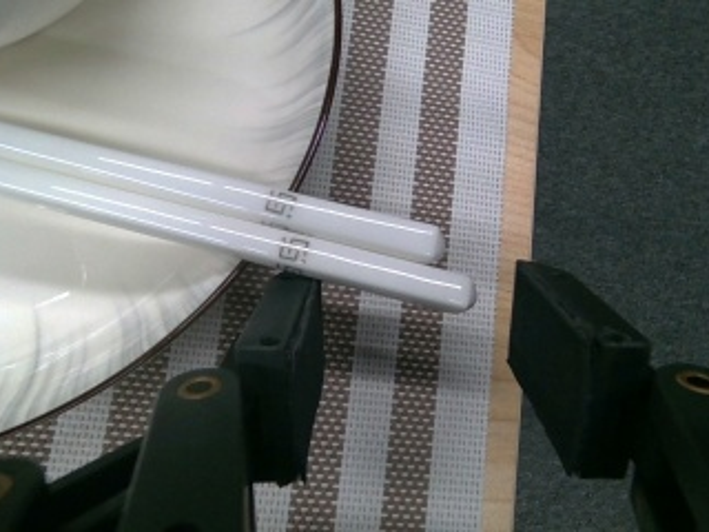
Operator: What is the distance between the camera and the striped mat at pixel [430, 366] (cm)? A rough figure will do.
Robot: Approx. 13 centimeters
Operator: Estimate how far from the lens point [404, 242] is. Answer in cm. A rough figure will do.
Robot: Approx. 10 centimeters
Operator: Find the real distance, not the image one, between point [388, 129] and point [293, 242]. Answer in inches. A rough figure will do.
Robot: Approx. 2 inches
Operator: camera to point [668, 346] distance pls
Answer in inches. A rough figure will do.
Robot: Approx. 31 inches
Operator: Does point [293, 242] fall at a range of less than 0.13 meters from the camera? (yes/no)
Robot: Yes
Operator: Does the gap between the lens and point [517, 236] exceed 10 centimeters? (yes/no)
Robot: Yes
